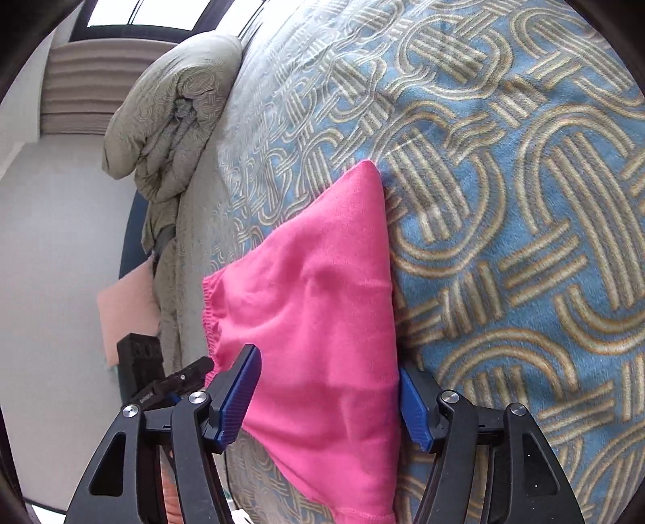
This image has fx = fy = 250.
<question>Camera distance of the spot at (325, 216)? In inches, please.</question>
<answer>4.7</answer>
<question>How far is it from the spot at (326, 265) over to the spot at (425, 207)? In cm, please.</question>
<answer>5.1</answer>
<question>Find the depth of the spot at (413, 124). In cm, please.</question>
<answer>9.9</answer>
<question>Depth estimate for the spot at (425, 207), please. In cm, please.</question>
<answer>9.7</answer>
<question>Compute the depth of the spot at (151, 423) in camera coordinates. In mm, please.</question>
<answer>61</answer>
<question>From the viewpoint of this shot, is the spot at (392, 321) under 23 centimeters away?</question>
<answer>yes</answer>
